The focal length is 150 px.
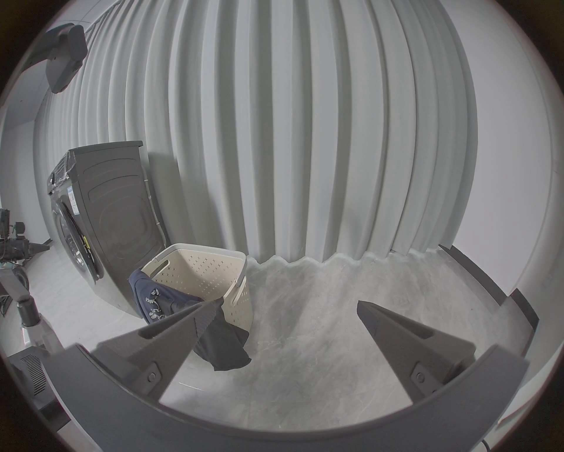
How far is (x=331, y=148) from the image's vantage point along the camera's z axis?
2.250 feet

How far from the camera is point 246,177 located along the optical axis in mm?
772

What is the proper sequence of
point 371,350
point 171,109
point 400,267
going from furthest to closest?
point 400,267, point 171,109, point 371,350

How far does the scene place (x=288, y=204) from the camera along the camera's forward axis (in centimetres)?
81.8

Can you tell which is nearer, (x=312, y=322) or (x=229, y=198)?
(x=312, y=322)

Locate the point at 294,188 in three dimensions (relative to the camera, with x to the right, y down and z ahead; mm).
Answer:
(61, -193, 775)

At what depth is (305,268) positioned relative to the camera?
96.4 centimetres

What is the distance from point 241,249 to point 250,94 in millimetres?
876

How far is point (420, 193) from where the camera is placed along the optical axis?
2.519 ft

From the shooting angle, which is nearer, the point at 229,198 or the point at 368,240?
the point at 229,198

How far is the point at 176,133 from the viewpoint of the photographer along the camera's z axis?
0.62 m

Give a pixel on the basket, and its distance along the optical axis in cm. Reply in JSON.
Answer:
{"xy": [200, 273], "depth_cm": 63.2}

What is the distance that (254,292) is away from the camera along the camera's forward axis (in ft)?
2.58

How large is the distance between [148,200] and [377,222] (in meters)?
1.37

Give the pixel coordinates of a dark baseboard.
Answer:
[488, 289]

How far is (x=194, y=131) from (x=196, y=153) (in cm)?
12.0

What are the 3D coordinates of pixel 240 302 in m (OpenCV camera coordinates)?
(-0.137, 0.251, 0.458)

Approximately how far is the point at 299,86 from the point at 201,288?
3.574ft

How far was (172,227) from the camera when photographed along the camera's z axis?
2.876 ft
